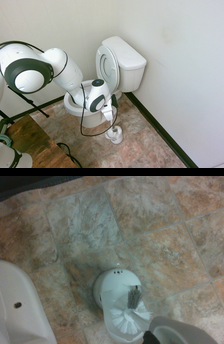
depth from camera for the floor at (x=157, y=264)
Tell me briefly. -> Somewhere near 0.613m.
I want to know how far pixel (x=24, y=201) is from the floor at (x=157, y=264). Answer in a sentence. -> My estimate is 0.443m.
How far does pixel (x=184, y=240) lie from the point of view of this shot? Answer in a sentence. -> Pixel (x=184, y=240) sits about 0.632m away.
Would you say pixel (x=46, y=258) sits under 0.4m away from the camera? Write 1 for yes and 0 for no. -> 0
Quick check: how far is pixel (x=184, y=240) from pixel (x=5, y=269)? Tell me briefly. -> Estimated: 0.511m.
